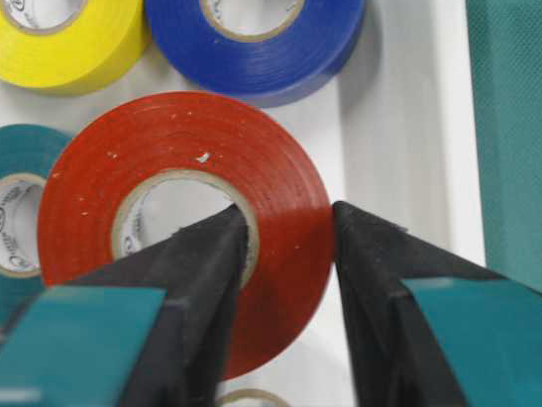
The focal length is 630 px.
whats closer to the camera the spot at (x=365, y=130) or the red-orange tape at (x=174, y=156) red-orange tape at (x=174, y=156)
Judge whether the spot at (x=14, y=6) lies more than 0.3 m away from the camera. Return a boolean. false
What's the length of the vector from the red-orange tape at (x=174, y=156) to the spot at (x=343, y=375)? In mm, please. 106
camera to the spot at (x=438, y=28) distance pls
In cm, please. 18.1
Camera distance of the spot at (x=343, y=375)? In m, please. 0.207
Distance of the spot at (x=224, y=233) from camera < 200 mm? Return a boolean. true
